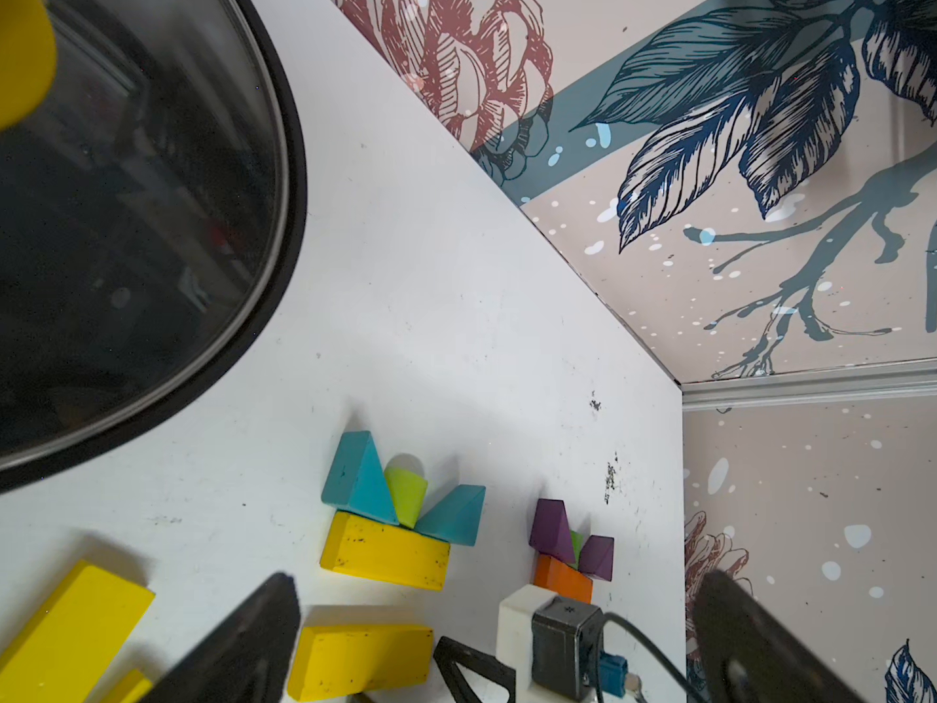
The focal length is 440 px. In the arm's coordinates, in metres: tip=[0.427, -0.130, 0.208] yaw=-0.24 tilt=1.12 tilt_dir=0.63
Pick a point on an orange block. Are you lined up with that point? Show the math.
Orange block: at (556, 576)
Going straight down, the gripper lands at: (171, 533)
Offset right in the image: about 0.316 m
Offset up in the image: about -0.060 m
Image right, in the arm's axes = (cos(yaw), sin(yaw)) = (cos(-0.24), sin(-0.24)) = (0.971, -0.238)
Image up, in the arm's axes = (-sin(yaw), cos(yaw)) = (0.238, 0.971)
Move = offset right * image right + offset up * image up = 0.316 * (0.971, -0.238) + (-0.060) * (0.238, 0.971) = (0.293, -0.133) m
Target = tip + move = (0.427, -0.130) + (0.293, -0.133) = (0.720, -0.263) m
Length of the move = sqrt(0.293^2 + (-0.133)^2) = 0.322 m
Lined up (within 0.02 m)? 0.322 >= 0.02, so no
